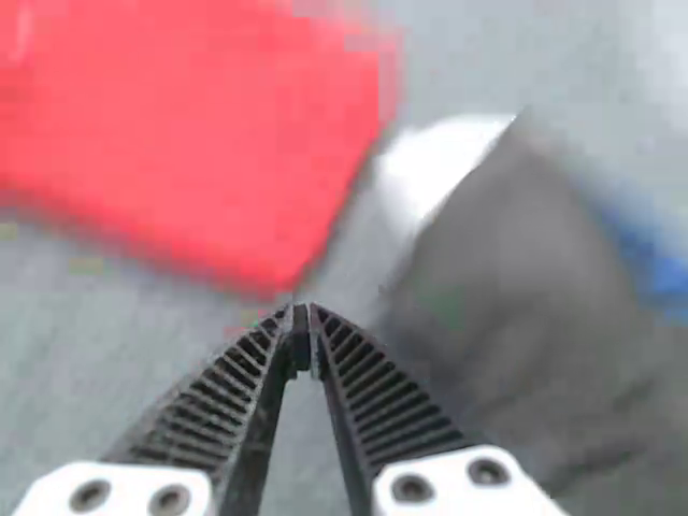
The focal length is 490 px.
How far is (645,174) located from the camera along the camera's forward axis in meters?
0.410

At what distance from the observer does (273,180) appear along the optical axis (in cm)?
23.0

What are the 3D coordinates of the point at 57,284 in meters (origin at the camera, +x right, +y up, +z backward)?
(-0.099, -0.012, -0.174)

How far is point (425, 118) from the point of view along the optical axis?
0.980 feet

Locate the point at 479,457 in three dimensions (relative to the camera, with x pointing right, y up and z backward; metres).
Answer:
(0.023, -0.033, -0.078)

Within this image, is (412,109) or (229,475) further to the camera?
(412,109)

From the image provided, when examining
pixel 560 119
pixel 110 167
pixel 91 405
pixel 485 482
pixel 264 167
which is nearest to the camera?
pixel 485 482

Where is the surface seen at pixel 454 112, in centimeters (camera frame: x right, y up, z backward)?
(7.4, 8.9, -31.4)

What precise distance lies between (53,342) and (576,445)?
19.7 centimetres

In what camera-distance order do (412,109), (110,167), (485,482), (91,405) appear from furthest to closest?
(412,109), (110,167), (91,405), (485,482)

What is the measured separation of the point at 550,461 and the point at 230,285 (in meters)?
0.144

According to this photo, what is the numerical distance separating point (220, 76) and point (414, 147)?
0.376 feet

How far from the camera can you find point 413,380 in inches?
3.86

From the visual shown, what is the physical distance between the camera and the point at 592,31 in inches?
17.90

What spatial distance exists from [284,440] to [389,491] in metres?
0.131

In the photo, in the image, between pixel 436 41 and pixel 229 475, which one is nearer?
pixel 229 475

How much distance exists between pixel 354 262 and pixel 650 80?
1.394 feet

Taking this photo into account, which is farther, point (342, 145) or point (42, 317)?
point (342, 145)

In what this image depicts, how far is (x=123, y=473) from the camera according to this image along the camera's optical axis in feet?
0.242

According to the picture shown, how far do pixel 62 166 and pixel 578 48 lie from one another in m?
0.422

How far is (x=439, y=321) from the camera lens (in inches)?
7.66

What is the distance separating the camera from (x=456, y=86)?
32.5 centimetres

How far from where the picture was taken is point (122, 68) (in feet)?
0.698
